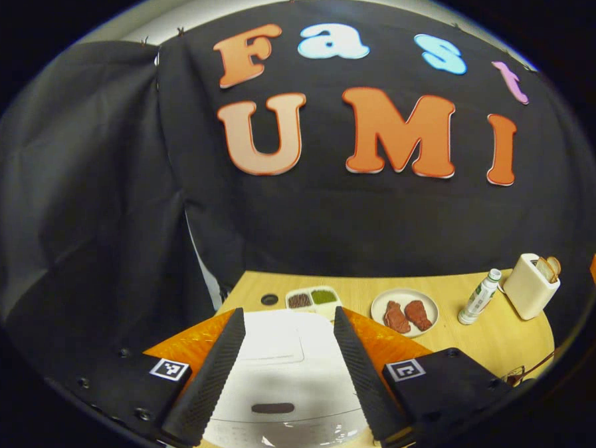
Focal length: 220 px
Query: Which is farther from the spot the photo was taken from, point 260,84 or point 151,266?
(A) point 151,266
(B) point 260,84
Result: A
Query: Point 386,189 vs point 267,200: is the first one farther from the camera?
(A) Yes
(B) No
Result: B
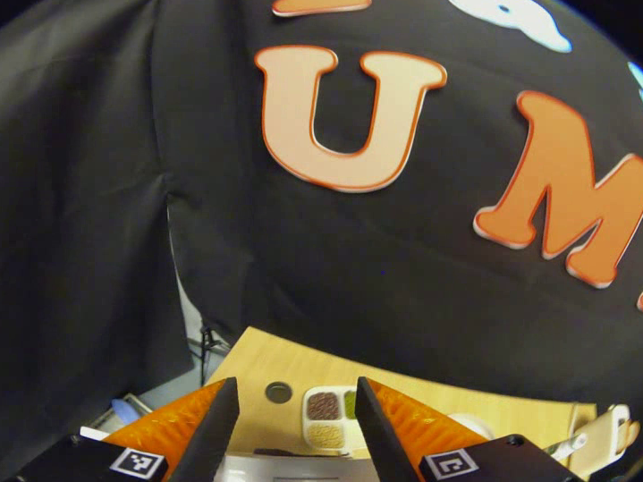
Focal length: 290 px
Query: Which is farther from the spot the photo was taken from, the divided dish near 330,414 or the table near 250,367?
(A) the table
(B) the divided dish
Result: A
Query: Point 482,258 vs point 461,119: is the first one farther from the camera?
(A) Yes
(B) No
Result: A
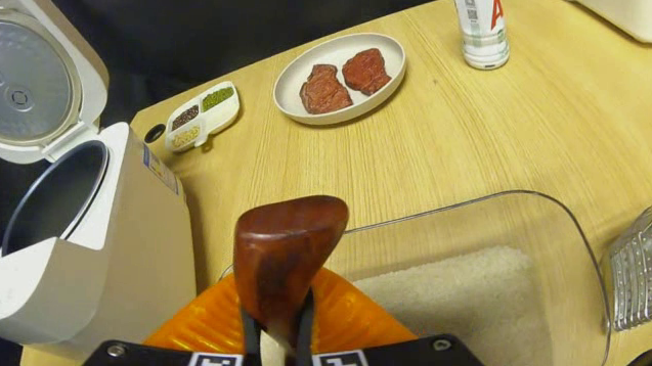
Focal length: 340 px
Query: Which is farther from the spot the photo was taken from, point 345,66 or point 241,345?
(A) point 241,345
(B) point 345,66
Result: B
Query: Point 422,189 vs point 262,264: is the first one farther from the camera?
(A) Yes
(B) No
Result: A
